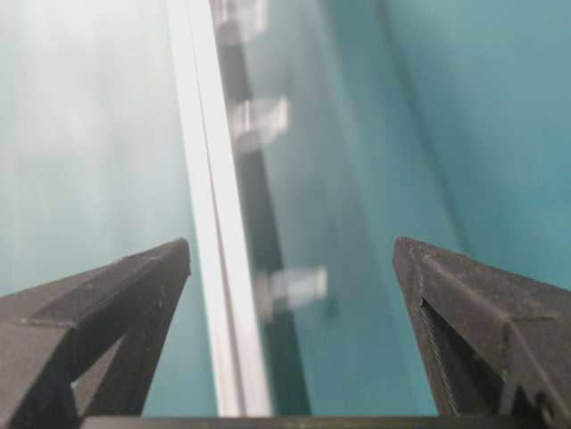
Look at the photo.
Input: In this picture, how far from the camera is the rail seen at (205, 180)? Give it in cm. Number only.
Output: 41.3
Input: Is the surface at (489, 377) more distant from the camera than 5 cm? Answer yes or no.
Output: Yes
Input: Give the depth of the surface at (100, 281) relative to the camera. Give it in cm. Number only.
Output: 11.4
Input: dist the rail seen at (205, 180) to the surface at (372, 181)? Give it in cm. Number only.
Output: 12.5
